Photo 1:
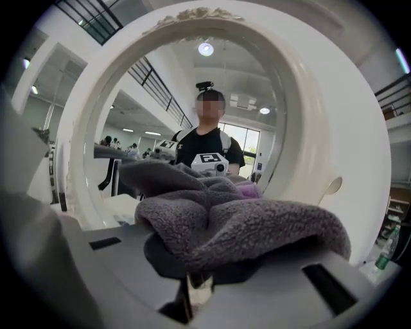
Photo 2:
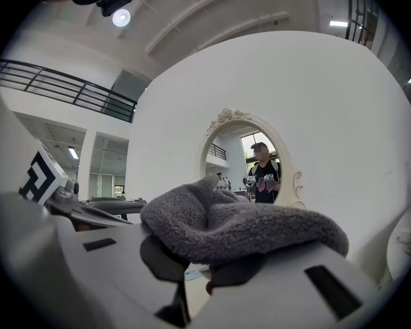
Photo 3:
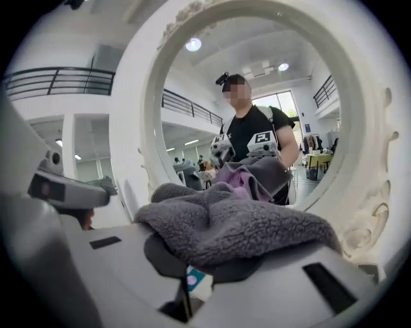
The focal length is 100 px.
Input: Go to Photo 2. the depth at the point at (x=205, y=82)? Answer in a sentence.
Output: The distance between the lens and the point at (x=205, y=82) is 0.734 m.
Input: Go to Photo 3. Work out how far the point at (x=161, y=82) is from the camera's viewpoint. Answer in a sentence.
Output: The picture puts the point at (x=161, y=82) at a depth of 0.262 m.
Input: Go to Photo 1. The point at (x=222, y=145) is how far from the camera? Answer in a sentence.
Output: From where the picture was taken, the point at (x=222, y=145) is about 0.544 m away.
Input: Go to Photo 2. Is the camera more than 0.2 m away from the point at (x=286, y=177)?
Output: Yes
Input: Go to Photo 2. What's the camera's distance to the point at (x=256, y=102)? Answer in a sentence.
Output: The z-distance from the camera to the point at (x=256, y=102) is 0.474 m.
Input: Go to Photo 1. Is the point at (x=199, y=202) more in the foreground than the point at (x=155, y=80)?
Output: Yes
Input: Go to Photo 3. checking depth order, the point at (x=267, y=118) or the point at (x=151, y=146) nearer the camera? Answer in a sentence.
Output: Weighing the point at (x=267, y=118) against the point at (x=151, y=146) for camera distance, the nearer is the point at (x=151, y=146).
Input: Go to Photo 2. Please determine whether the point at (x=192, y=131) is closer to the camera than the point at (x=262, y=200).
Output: No
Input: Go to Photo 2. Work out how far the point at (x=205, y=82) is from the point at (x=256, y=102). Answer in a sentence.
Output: The segment joining the point at (x=205, y=82) and the point at (x=256, y=102) has a length of 0.531 m.
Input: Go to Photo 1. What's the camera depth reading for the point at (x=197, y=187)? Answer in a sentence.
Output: From where the picture was taken, the point at (x=197, y=187) is about 0.097 m away.
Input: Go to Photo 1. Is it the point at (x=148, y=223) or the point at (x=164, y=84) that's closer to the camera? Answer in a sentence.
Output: Comparing the point at (x=148, y=223) with the point at (x=164, y=84), the nearer to the camera is the point at (x=148, y=223).
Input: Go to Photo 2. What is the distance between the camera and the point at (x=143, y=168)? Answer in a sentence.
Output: Measured from the camera, the point at (x=143, y=168) is 1.212 m away.
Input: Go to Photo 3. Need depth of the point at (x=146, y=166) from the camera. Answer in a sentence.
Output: The distance from the camera to the point at (x=146, y=166) is 0.289 m.
